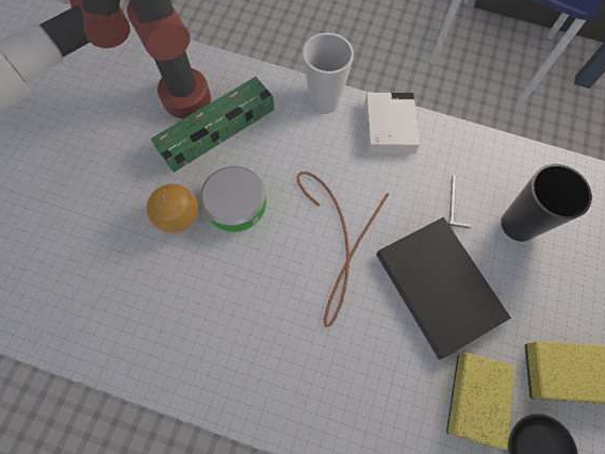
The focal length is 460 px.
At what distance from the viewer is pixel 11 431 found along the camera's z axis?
4.483 ft

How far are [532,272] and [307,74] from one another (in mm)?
401

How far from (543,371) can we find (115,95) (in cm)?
69.1

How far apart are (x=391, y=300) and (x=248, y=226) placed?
0.688 ft

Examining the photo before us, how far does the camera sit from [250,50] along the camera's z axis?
1.839 meters

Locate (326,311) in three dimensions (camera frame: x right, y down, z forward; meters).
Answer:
(0.031, 0.106, 0.580)

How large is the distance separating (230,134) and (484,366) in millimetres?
452

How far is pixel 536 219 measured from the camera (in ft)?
1.757

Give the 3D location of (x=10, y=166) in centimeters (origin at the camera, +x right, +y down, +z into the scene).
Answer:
(-40.8, -8.5, 65.4)

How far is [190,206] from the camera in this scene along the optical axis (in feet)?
1.914

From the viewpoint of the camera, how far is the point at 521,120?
1.730 meters

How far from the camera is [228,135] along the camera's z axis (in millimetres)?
663

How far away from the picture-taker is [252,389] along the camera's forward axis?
55.3cm

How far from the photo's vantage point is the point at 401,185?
25.38 inches

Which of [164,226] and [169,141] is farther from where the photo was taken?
[169,141]
